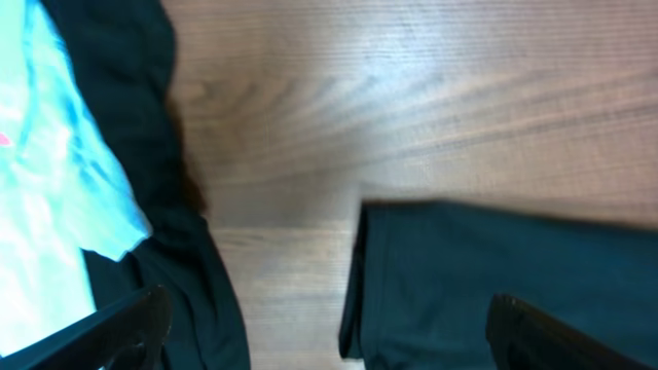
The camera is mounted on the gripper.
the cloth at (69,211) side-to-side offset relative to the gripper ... 19.1 centimetres to the left
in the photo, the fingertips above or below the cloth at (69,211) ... below
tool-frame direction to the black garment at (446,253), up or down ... down
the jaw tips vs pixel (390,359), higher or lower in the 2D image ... higher
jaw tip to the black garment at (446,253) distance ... 23.2 centimetres
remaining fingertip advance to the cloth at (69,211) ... 13.9 centimetres
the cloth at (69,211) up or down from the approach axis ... down
